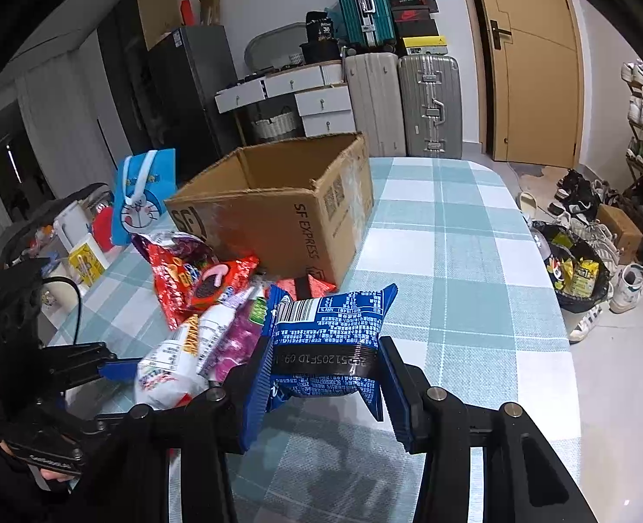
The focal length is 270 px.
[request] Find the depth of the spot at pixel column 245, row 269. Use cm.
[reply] 27.2 cm
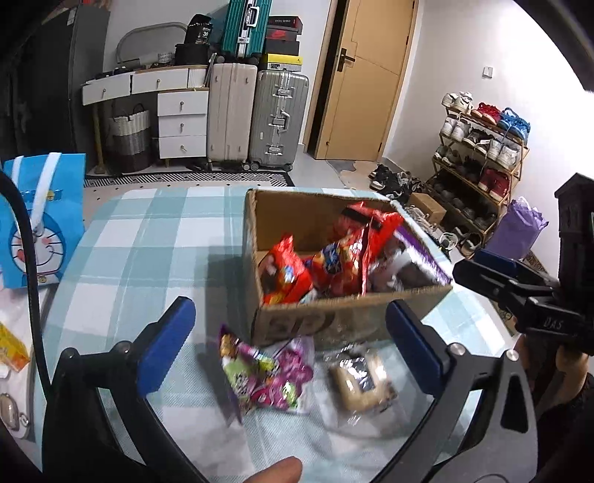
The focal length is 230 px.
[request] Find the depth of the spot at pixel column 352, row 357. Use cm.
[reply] 26.8 cm
